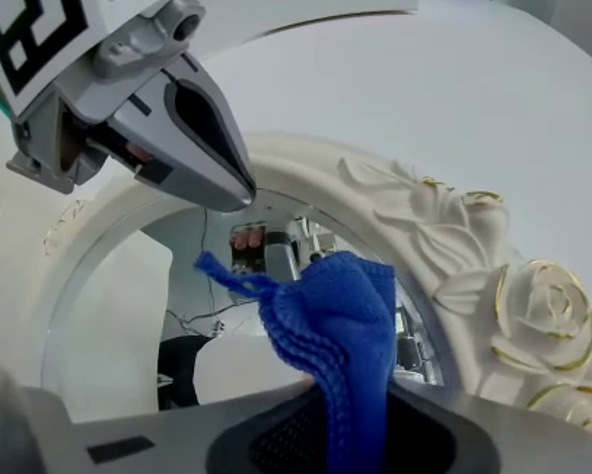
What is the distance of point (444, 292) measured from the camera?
84 mm

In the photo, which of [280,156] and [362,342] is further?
[280,156]

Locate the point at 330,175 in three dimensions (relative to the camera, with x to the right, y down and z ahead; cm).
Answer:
(2.2, -4.3, 15.1)

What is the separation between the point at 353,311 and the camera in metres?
0.083

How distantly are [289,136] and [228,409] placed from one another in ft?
0.649

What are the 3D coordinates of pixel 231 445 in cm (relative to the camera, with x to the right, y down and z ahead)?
(-2.1, 5.2, 4.4)

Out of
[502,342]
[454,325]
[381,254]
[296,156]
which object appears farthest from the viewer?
[296,156]

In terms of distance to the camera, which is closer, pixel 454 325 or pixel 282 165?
pixel 454 325

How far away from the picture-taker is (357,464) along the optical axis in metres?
0.056

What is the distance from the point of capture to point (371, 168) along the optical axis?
0.135 meters

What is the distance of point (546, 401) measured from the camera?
33 millimetres

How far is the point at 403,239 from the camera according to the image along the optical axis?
0.107 metres

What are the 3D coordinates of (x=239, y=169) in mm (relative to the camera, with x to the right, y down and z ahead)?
(-40, -46, 157)

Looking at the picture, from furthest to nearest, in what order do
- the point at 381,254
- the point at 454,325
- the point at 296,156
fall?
the point at 296,156
the point at 381,254
the point at 454,325

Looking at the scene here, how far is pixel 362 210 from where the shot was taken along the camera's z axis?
0.422 ft

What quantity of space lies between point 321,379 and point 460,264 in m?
0.082

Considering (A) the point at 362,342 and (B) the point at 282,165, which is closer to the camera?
(A) the point at 362,342

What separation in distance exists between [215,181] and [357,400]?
0.440 feet

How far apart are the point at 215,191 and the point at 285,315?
0.088m

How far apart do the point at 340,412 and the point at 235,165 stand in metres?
0.156

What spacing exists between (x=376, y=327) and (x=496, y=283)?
58 mm

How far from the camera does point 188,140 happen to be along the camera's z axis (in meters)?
0.119

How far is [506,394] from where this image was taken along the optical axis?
4.7cm
